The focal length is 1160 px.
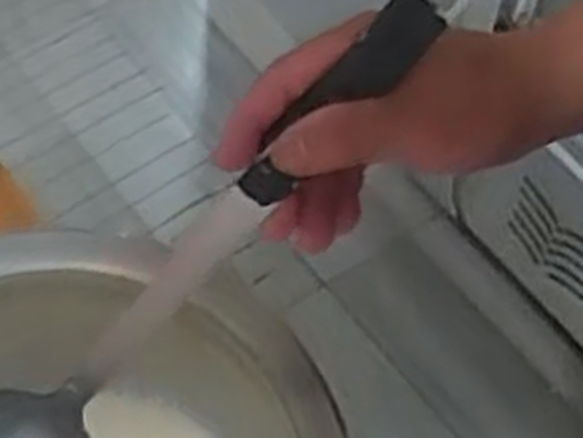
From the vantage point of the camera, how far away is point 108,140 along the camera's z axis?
1.666m

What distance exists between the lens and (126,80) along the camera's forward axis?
174.2 centimetres

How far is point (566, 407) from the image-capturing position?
4.974 feet

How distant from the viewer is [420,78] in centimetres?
46.2

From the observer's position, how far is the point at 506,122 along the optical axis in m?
0.474

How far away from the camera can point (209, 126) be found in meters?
1.693

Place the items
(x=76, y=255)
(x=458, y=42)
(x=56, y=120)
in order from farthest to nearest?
(x=56, y=120), (x=76, y=255), (x=458, y=42)

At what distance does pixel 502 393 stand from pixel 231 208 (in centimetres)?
108.3

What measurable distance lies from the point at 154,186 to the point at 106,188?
7.0cm

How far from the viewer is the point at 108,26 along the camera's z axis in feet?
5.927

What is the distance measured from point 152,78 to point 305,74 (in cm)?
130.3

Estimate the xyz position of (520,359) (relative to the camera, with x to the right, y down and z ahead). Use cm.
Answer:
(29.6, 18.3, 154.3)

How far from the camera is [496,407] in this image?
149.6 centimetres

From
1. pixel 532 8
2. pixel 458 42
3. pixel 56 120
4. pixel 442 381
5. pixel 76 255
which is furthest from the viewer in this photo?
pixel 56 120

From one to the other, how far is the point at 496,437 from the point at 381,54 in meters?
1.086

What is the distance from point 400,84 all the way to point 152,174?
1.213 m

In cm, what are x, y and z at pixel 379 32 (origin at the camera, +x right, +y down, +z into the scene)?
(3.3, -7.1, 45.8)

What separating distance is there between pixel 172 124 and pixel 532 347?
0.588 metres

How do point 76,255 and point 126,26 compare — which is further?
point 126,26

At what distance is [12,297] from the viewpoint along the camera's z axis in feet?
2.039

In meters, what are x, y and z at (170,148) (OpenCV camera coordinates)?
(-0.174, -0.101, 1.665)

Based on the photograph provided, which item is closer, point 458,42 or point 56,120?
point 458,42
